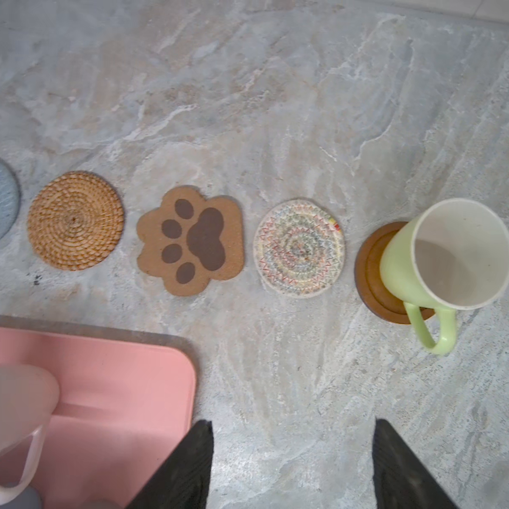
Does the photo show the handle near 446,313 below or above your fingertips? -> Above
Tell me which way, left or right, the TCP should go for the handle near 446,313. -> right
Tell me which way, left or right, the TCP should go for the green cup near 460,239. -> right
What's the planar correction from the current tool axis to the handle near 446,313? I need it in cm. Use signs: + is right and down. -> 12.8, 4.7
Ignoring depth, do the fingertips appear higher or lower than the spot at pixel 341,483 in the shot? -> Higher
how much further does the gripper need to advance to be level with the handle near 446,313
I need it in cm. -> 13.3
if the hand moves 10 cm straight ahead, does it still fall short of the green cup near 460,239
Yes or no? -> Yes
